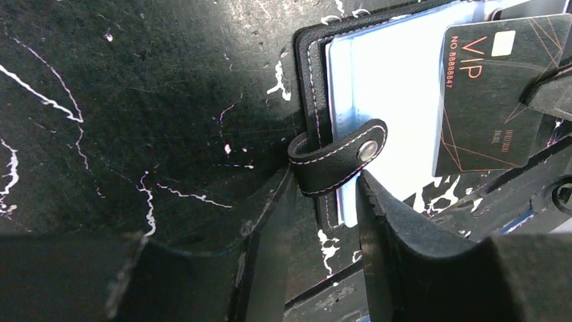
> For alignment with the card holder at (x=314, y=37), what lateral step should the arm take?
left 0.1 inches
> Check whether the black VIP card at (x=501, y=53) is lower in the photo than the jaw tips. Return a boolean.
false
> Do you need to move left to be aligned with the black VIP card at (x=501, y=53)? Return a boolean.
false
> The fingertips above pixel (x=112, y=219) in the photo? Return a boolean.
true
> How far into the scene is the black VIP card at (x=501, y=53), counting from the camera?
approximately 6.0 inches
